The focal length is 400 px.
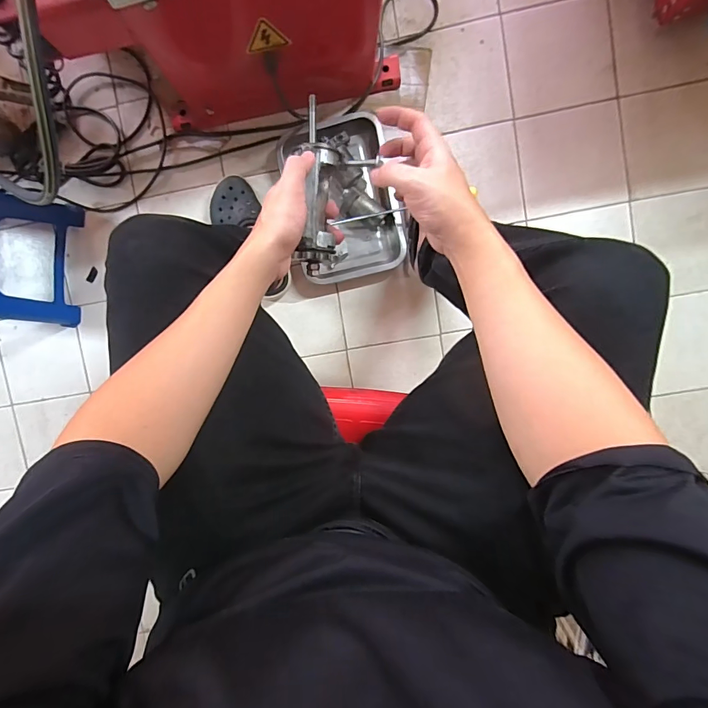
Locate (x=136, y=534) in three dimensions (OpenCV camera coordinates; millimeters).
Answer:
(-146, 120, 256)

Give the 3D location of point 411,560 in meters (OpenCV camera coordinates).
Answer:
(0.041, 0.159, 0.322)

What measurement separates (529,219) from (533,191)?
0.06 m

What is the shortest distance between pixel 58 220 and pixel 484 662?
39.11 inches

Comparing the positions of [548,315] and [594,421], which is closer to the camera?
[594,421]

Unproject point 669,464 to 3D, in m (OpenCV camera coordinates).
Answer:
(0.197, 0.069, 0.283)

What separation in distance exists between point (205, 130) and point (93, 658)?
3.023ft

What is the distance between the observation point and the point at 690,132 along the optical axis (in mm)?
877

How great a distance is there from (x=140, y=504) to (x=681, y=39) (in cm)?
122.5

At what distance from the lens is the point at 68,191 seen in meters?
0.82

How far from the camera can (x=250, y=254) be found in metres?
0.34

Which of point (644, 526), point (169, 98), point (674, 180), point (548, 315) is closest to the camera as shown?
point (644, 526)

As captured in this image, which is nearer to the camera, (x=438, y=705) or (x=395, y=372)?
(x=438, y=705)

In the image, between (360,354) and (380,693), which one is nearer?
(380,693)

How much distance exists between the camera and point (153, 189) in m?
0.84

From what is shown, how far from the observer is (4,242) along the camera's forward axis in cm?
84.6

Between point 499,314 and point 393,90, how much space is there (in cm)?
70.1

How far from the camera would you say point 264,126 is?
84.8 centimetres

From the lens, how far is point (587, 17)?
33.58 inches

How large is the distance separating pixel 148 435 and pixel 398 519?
23.2 centimetres

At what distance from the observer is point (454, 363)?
17.08 inches

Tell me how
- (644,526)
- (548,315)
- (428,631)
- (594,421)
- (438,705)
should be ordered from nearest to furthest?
(438,705) → (428,631) → (644,526) → (594,421) → (548,315)

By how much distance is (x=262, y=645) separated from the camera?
0.676 ft
